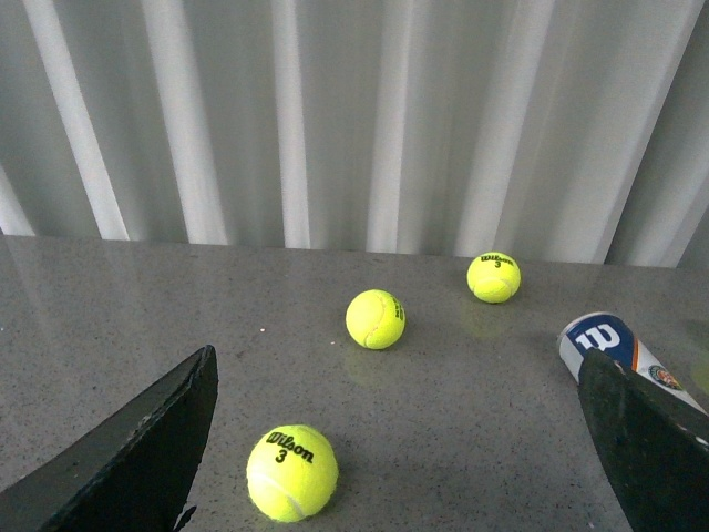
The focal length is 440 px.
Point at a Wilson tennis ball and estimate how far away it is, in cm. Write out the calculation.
Pixel: (493, 272)
Endpoints: (468, 277), (520, 277)
Apparent size = 520 − 468 = 52 px
Real size ≈ 6.7 cm
Depth = focal length × real size ÷ apparent size = 440 × 6.7 ÷ 52 = 56.7 cm
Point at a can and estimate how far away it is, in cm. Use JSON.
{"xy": [602, 331], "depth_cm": 42.1}
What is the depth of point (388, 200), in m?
0.666
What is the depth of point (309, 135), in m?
0.609
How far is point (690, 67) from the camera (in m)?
0.573
